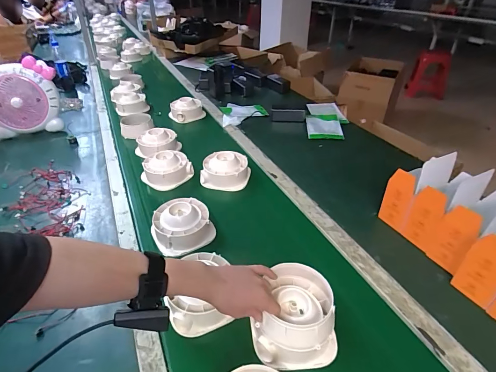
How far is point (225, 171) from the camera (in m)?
0.860
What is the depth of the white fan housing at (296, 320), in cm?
50.2
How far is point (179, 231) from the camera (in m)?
0.676
